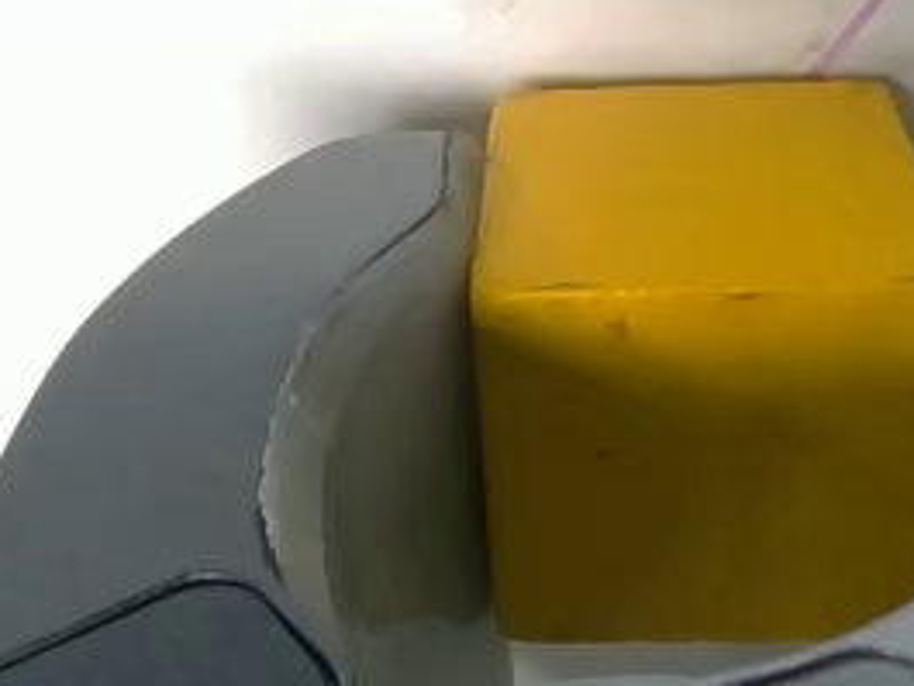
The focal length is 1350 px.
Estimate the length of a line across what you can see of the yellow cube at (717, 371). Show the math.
True span ≈ 5.6 cm
Edges: (717, 81), (717, 639)
Span in the image = 639 - 81 = 558 px
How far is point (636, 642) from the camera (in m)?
0.12
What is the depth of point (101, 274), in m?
0.17
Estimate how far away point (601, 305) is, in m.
0.10
